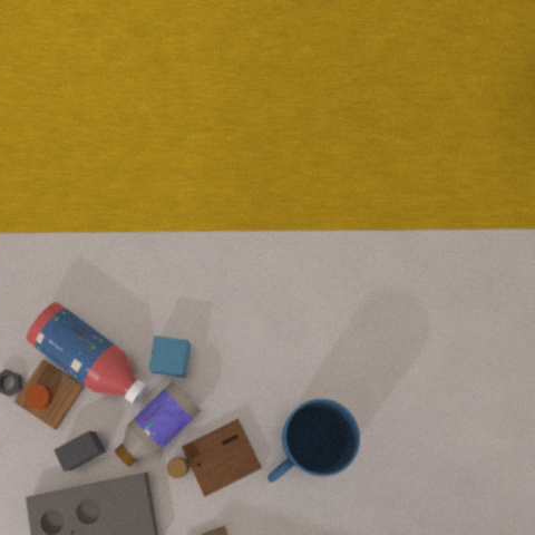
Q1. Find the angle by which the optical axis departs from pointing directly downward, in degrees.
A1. 13

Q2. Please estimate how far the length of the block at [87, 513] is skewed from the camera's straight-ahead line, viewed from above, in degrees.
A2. 76

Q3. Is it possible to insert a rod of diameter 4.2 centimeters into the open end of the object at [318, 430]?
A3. Yes

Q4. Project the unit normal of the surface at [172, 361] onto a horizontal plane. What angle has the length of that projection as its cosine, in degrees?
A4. 90

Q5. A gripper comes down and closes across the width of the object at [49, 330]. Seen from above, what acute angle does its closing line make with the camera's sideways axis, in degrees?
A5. 57

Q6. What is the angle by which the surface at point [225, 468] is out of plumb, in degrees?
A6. 90

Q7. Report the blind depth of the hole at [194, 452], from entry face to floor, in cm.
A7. 0.5

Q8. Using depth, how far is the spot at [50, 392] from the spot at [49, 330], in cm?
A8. 9.0

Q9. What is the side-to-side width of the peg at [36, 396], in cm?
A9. 3.1

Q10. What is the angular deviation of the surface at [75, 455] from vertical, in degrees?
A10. 89

